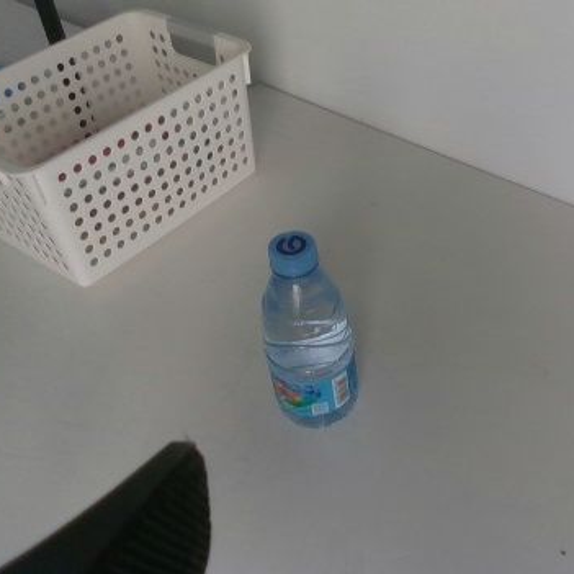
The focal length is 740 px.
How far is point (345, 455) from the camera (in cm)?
55.7
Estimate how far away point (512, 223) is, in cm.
74.7
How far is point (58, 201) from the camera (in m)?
0.61
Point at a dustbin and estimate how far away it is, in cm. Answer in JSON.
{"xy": [94, 139], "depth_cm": 60.4}
